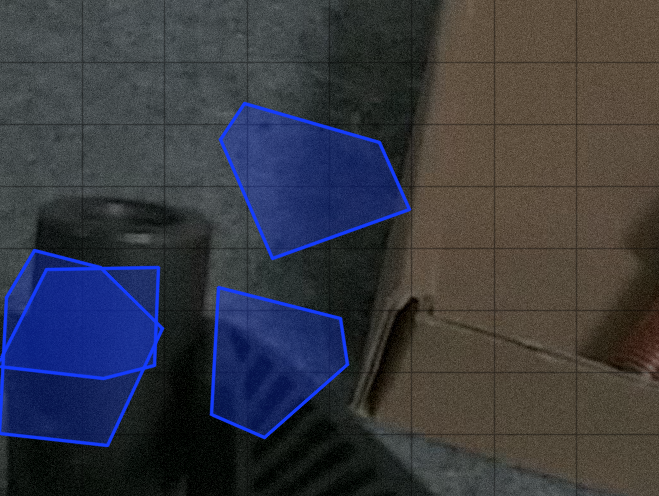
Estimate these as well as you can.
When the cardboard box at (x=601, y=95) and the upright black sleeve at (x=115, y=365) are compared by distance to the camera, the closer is the upright black sleeve.
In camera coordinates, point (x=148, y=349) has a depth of 12.2 centimeters.
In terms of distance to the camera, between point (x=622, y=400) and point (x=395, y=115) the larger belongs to point (x=395, y=115).
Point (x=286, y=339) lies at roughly 21.3 centimeters from the camera.
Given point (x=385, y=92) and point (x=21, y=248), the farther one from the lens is point (x=385, y=92).
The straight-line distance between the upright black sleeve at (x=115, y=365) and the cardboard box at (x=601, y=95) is 17.1 centimeters.
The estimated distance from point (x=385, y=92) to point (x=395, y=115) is 0.7 centimeters.
